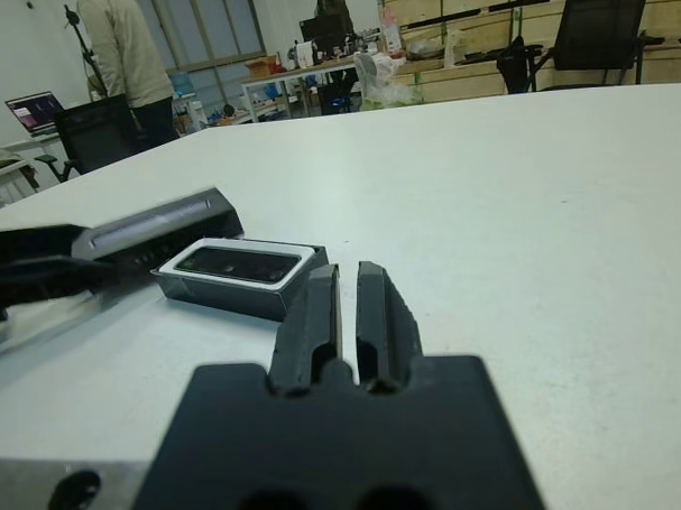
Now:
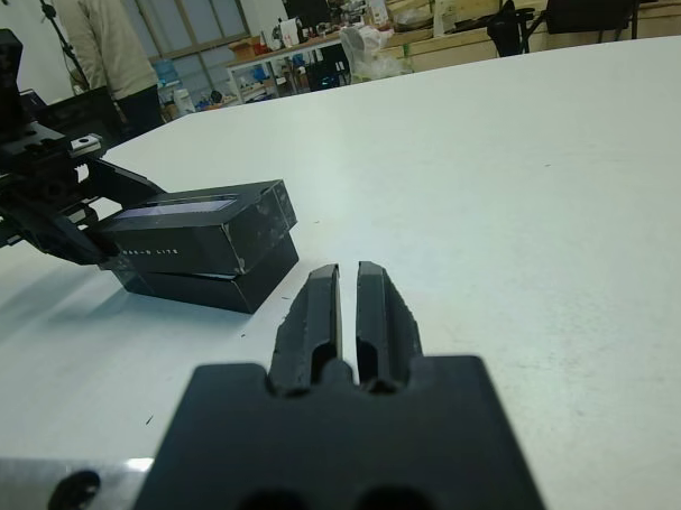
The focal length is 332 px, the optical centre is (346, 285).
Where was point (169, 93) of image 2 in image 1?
[184, 104]
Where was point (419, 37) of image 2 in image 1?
[430, 66]
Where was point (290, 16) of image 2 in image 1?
[306, 38]
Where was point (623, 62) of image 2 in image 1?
[627, 104]
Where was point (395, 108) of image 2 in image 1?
[409, 135]
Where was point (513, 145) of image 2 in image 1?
[522, 177]
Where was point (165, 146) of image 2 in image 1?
[184, 156]
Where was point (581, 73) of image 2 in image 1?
[587, 113]
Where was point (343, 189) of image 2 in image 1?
[361, 210]
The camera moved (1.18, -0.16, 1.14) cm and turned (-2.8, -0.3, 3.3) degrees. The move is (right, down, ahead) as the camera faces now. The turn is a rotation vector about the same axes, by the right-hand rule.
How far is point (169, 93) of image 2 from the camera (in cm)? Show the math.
Same point in image 1: (184, 104)
Lens distortion: small
With the camera's turn undone = (184, 104) rotated by (2.8, 0.3, -3.3) degrees = (171, 93)
Shift in x = 171 - 169 = 2 px, too small to triangulate
Depth by eye ≈ 347.1 cm
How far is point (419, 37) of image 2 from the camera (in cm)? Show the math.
Same point in image 1: (430, 66)
Lens distortion: small
With the camera's turn undone = (430, 66) rotated by (2.8, 0.3, -3.3) degrees = (421, 37)
Shift in x = 421 - 419 = 2 px, too small to triangulate
Depth by eye ≈ 256.0 cm
